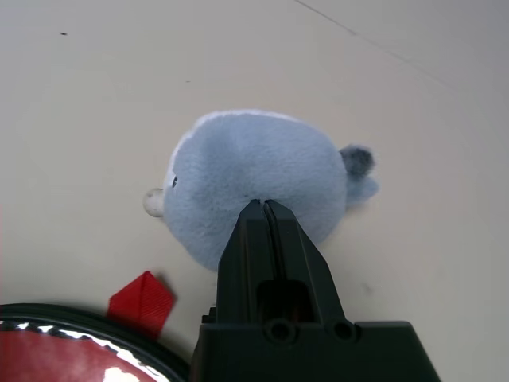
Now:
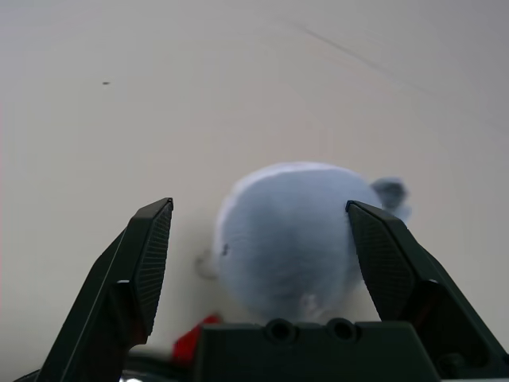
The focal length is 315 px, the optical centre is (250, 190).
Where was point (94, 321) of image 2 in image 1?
on the gripper
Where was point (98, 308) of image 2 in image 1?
on the gripper
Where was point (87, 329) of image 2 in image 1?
on the gripper
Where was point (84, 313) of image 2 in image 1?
on the gripper
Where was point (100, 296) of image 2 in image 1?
on the gripper
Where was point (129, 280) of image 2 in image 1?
on the gripper
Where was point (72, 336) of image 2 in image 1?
on the gripper
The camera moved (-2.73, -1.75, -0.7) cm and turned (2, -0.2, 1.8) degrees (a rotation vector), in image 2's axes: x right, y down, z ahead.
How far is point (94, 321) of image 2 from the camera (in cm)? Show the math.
In image 1: it moves with the camera, so can't triangulate
Estimated depth ~ 6.8 cm
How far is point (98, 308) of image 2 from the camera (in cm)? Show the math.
In image 1: it moves with the camera, so can't triangulate
Estimated depth ~ 7.1 cm
